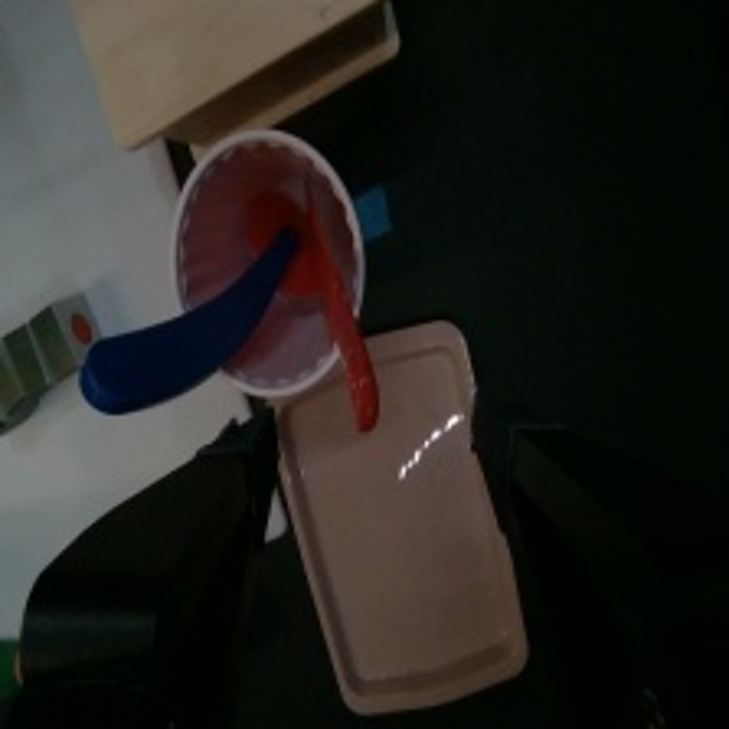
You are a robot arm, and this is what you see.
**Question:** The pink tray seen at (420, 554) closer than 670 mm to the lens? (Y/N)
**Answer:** Y

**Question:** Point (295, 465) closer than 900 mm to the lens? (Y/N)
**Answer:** Y

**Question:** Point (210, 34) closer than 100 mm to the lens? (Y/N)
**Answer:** N

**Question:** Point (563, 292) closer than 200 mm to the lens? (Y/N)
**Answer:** N

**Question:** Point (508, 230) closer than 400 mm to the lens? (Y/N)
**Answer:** Y

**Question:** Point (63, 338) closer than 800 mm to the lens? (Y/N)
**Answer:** Y

